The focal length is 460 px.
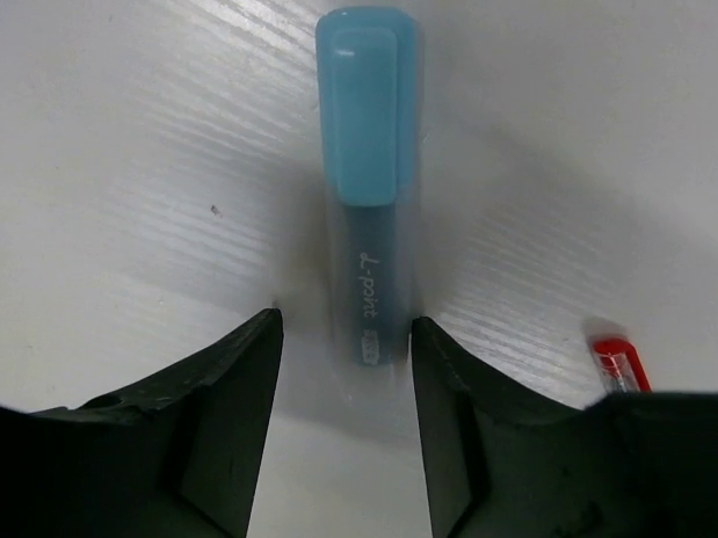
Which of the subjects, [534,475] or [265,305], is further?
[265,305]

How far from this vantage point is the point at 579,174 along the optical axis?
130 millimetres

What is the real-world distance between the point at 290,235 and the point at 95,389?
103 mm

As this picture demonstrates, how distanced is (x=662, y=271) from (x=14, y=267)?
0.212m

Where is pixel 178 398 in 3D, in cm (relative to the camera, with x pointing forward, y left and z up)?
(7.5, 3.0, -2.1)

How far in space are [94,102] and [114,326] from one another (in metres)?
0.076

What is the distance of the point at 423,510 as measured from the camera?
196 millimetres

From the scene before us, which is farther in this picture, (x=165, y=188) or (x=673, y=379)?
(x=673, y=379)

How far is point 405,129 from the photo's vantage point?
119mm

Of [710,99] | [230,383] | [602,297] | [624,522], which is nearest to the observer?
[624,522]

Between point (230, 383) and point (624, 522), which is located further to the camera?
point (230, 383)

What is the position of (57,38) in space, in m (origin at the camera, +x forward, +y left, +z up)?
(0.121, 0.080, 0.061)

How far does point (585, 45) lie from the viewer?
0.116m

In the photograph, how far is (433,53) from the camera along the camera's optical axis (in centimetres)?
11.9

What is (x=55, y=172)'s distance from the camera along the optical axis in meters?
0.137

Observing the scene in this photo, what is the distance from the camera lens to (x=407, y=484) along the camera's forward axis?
0.189 m

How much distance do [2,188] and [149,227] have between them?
0.045 meters

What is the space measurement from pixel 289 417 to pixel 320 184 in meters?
0.093

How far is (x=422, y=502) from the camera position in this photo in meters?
0.193

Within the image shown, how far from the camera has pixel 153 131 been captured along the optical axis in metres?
0.130

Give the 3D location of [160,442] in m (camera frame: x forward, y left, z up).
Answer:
(0.062, 0.027, -0.024)

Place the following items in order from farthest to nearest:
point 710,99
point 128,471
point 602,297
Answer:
point 602,297
point 710,99
point 128,471

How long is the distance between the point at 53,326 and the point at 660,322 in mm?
210
